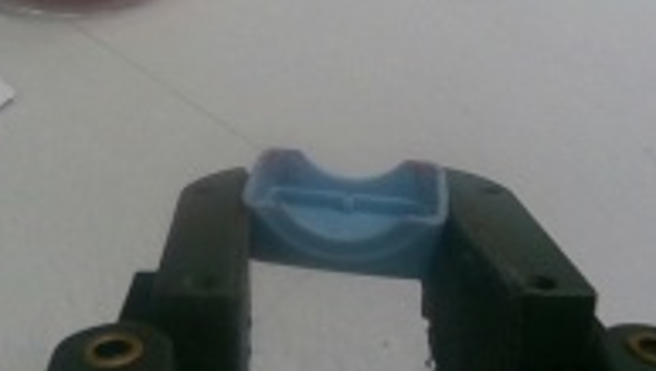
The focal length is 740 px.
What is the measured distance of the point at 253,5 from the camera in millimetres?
258

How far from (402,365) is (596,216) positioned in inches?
3.06

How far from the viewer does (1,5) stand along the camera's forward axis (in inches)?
9.34

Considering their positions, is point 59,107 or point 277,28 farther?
point 277,28

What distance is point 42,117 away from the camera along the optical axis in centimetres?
20.3

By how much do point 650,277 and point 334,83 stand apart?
10.5 cm

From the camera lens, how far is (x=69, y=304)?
16.3 centimetres

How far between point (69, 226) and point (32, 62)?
0.222 ft

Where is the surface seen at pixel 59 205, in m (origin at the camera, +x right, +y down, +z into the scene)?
(-0.068, 0.005, 0.182)

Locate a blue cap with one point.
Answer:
[344,209]

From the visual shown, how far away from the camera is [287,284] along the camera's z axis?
0.176m

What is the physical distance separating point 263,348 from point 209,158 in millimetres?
61

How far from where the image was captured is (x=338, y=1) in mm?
266

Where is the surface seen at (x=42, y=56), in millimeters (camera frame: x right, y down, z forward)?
(-88, -40, 222)

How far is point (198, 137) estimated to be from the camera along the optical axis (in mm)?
207

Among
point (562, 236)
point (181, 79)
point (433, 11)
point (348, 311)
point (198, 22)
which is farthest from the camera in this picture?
point (433, 11)

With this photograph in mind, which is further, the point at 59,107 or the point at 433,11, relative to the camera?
the point at 433,11

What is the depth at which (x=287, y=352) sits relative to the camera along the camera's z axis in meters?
0.164
